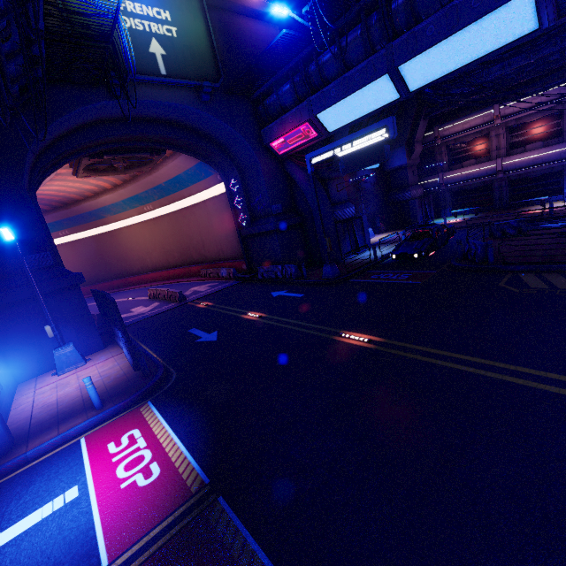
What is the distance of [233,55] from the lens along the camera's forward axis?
18641 mm

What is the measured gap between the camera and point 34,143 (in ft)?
42.3

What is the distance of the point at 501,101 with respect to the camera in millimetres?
11234

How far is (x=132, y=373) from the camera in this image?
34.7 ft

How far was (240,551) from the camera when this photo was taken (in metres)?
4.14

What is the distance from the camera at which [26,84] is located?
11.9 meters

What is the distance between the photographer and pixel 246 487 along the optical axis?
5121 mm

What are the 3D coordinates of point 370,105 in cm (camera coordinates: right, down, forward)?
(450, -917, 1463)

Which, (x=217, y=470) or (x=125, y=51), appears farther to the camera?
(x=125, y=51)

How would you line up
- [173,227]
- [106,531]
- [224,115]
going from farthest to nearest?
[173,227] > [224,115] > [106,531]

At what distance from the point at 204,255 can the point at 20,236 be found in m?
19.0

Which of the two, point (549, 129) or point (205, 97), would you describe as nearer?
point (205, 97)

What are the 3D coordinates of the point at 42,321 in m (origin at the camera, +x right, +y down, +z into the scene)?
(-10.78, 1.73, 12.70)

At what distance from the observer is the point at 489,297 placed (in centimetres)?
1023

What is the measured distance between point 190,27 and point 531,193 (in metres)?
30.6

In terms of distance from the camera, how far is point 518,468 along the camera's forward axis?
14.3 feet

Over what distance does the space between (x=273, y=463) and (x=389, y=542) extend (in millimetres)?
2316

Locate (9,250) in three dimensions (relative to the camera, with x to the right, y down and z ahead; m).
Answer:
(-11.85, -1.40, 12.25)

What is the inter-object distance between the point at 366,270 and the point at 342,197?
315 inches

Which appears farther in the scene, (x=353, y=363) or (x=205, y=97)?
(x=205, y=97)

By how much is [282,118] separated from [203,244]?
16.5 meters

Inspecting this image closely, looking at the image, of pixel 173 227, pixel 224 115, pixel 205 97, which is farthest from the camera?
pixel 173 227

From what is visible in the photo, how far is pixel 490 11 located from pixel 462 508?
14621 mm
